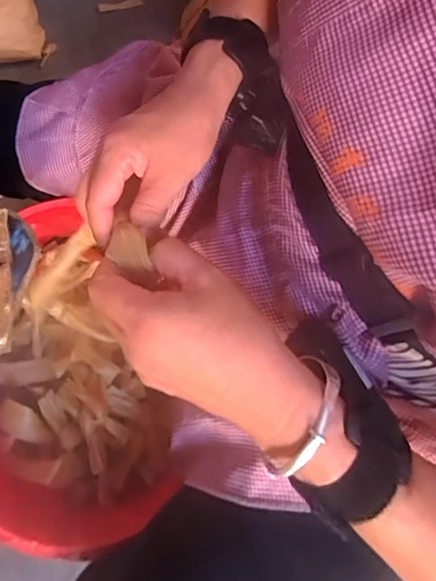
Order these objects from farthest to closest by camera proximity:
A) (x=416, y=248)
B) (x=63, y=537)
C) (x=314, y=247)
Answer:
1. (x=63, y=537)
2. (x=314, y=247)
3. (x=416, y=248)

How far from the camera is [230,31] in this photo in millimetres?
299

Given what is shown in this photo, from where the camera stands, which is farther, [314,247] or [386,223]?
[314,247]

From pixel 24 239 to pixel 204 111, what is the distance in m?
0.157

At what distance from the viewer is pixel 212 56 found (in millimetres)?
295

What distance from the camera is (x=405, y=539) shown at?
0.286m

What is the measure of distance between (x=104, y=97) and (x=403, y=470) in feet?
1.085

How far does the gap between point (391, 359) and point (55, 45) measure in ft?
2.868

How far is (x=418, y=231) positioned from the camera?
237 millimetres

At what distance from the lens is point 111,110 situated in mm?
402

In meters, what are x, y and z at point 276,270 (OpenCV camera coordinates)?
(0.035, -0.021, 0.359)

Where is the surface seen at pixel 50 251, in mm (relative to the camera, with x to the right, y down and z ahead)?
(-209, -50, 572)

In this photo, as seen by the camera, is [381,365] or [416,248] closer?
[416,248]

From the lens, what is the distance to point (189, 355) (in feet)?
0.880

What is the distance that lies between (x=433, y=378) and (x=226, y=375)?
141 mm

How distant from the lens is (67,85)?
1.331 ft

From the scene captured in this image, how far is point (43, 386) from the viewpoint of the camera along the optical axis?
56.0 cm

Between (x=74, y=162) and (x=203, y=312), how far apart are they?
0.227 m

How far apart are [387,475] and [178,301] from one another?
0.121m

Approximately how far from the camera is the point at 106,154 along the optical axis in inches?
11.17

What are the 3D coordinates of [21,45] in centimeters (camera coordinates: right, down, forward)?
(-38.2, -47.9, 79.0)

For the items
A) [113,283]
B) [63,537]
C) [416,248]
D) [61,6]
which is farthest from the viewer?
[61,6]
